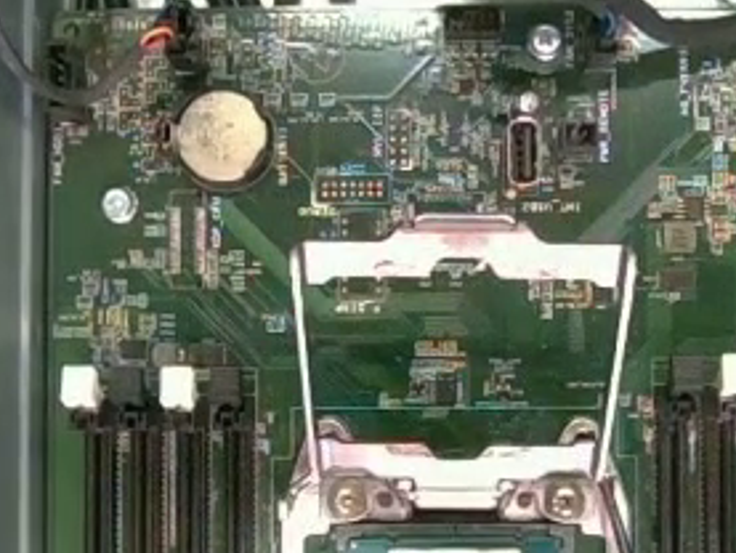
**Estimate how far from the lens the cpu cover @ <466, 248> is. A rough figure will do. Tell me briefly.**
Measured from the camera, the cpu cover @ <466, 248> is 23 centimetres away.

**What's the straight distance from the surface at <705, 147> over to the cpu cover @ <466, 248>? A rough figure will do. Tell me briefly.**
A string stretched from the surface at <705, 147> to the cpu cover @ <466, 248> would measure 6 centimetres.

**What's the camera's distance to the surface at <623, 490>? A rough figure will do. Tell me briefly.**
The distance from the camera to the surface at <623, 490> is 23 centimetres.

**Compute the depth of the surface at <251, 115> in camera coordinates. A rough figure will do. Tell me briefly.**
From the viewpoint of this photo, the surface at <251, 115> is 23 centimetres away.

